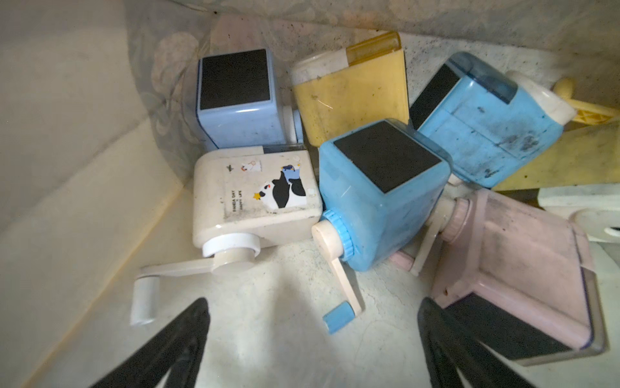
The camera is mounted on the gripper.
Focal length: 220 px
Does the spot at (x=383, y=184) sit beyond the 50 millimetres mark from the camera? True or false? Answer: True
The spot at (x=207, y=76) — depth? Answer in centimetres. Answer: 13.7
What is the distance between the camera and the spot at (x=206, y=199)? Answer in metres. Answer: 0.128
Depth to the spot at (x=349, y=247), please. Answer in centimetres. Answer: 13.4
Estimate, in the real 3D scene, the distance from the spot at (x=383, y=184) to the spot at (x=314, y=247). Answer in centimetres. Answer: 7.9
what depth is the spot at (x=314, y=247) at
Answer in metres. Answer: 0.164
